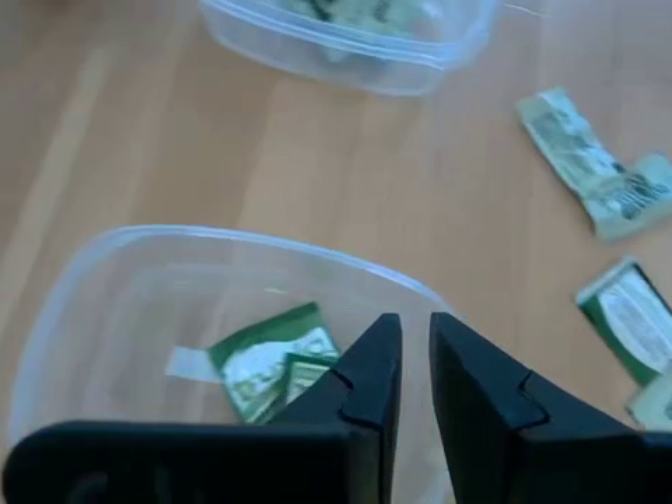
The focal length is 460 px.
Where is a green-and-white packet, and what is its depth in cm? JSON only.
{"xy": [247, 356], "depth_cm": 18.3}
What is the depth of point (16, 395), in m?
0.178
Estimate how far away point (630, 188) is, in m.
0.239
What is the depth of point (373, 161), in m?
0.228
